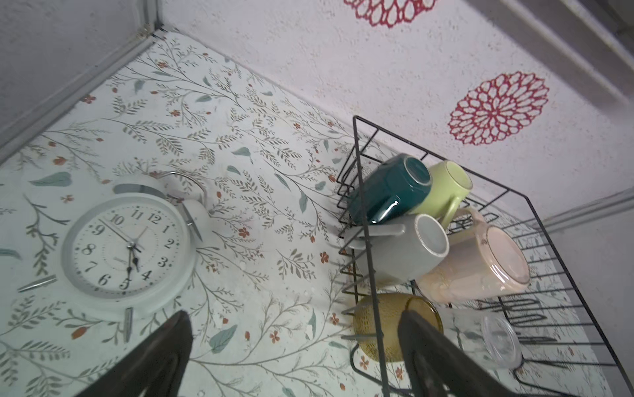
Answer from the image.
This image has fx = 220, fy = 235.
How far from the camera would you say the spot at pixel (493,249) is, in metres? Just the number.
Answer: 0.306
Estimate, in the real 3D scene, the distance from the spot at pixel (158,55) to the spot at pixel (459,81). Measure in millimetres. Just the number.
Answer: 591
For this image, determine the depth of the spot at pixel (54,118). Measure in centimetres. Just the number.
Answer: 28.1
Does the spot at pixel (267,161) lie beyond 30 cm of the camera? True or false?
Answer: True.
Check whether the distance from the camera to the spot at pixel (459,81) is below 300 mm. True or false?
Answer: False.
